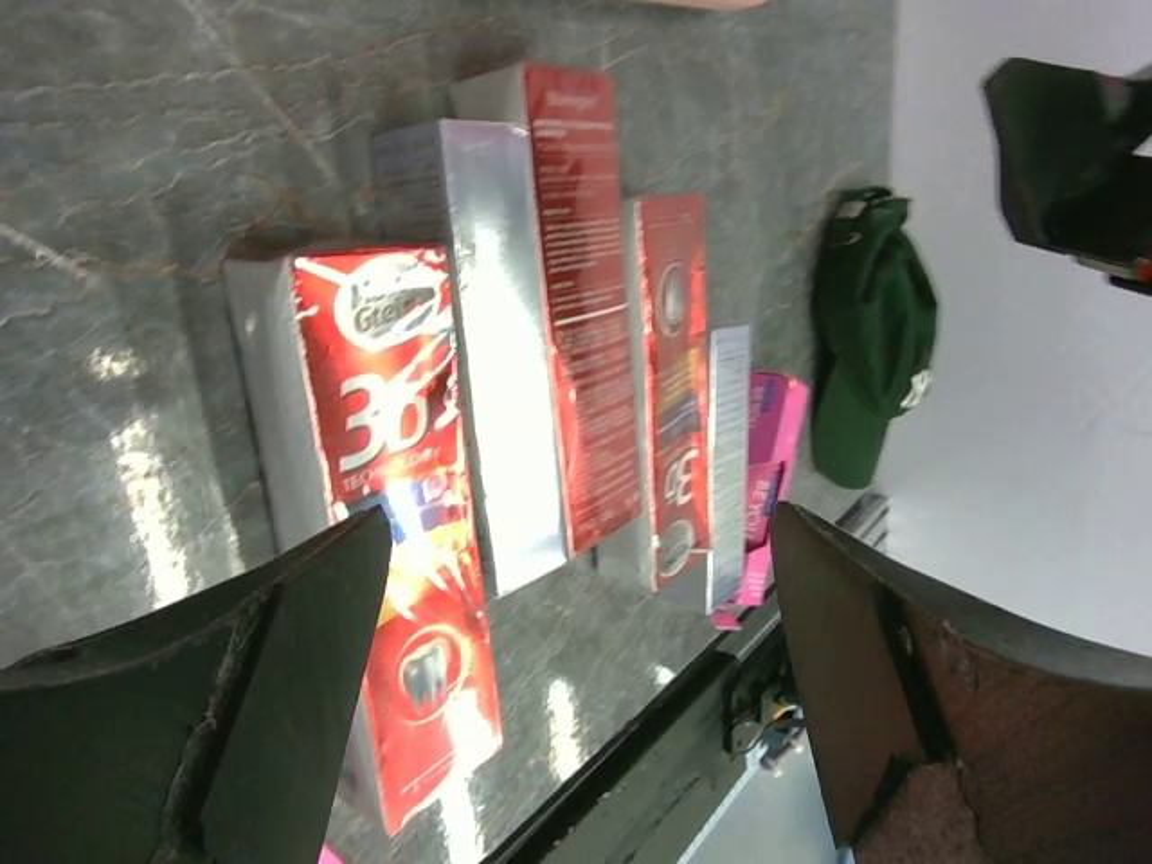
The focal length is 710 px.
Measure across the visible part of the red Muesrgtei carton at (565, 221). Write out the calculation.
Actual span: about 19.4 cm
Edge pixels: (525, 64), (640, 508)
Span in pixels = sqrt((640 - 525)^2 + (508 - 64)^2) = 459 px
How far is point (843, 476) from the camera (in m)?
0.640
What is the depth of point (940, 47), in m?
0.664
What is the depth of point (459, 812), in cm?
32.7
